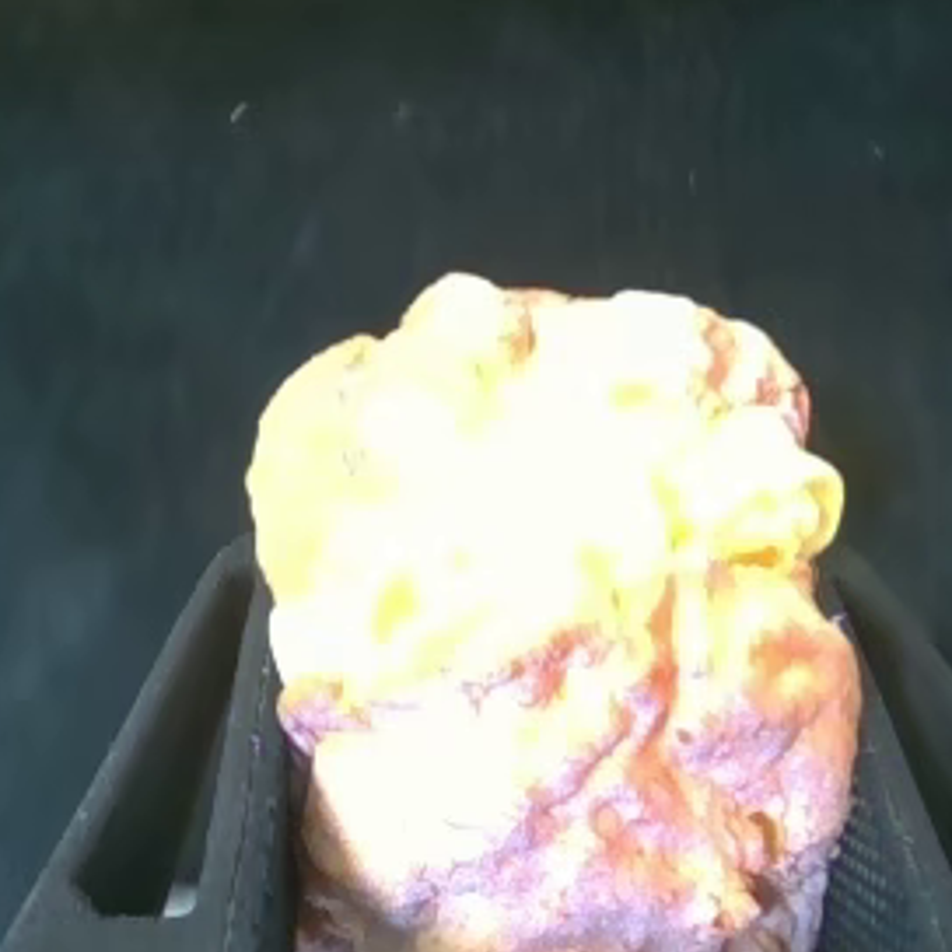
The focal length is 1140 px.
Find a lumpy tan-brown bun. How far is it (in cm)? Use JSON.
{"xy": [551, 502], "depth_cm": 9.2}
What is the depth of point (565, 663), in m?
0.087
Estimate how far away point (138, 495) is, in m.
0.175
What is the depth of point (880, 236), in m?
0.160
